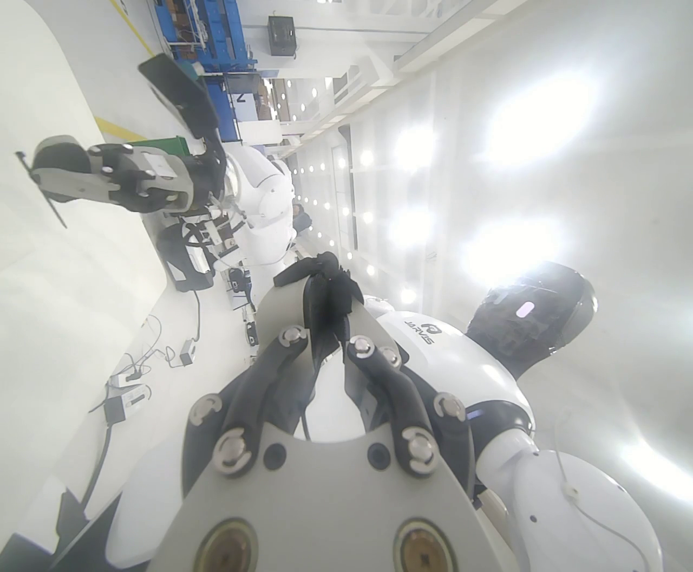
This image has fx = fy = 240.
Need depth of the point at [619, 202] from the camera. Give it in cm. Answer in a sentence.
That's 292.3 centimeters.
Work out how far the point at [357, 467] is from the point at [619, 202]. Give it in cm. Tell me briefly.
Approximately 460.1 centimeters.
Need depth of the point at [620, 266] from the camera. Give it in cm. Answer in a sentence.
It's about 301.8 centimeters away.
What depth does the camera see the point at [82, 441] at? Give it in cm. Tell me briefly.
Roughly 113.7 centimeters from the viewpoint.
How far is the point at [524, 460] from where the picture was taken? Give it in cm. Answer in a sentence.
Its depth is about 30.6 centimeters.
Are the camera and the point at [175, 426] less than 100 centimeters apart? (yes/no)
No
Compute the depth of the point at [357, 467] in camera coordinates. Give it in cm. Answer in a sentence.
Its depth is about 5.7 centimeters.
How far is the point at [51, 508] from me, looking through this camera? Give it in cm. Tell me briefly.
55.7 centimeters, roughly.
